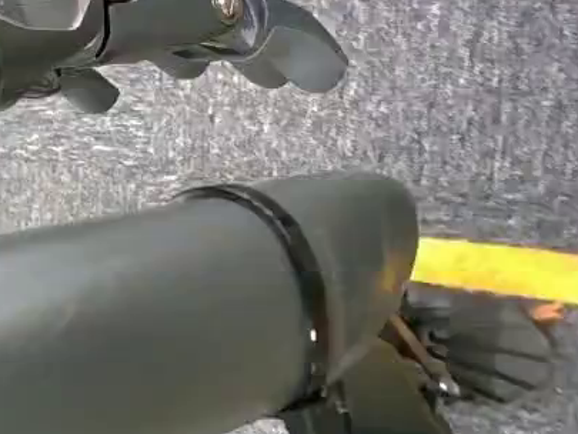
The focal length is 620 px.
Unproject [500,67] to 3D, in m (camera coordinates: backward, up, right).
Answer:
(-0.610, 0.137, 0.190)

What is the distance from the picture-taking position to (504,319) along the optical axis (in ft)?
2.00

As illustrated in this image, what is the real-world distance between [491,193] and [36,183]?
0.65 meters

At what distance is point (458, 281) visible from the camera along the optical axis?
0.63 meters

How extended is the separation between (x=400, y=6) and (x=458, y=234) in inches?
9.26

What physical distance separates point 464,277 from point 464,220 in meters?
0.06

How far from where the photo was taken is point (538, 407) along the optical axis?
0.60 meters

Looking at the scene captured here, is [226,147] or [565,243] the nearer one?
[565,243]

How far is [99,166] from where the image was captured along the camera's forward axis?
856mm

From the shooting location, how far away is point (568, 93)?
0.59 meters

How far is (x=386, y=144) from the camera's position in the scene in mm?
663

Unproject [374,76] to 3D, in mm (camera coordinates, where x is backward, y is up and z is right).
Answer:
(-665, 145, 85)

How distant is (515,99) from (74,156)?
0.58 meters

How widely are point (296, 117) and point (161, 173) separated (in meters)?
0.20

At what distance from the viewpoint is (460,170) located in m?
0.63

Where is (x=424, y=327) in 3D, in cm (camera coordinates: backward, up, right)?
(-63.6, -10.9, 13.0)

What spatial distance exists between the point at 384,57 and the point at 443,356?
303 mm

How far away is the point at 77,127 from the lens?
2.867 ft

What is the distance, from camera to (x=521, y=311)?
60.4 centimetres
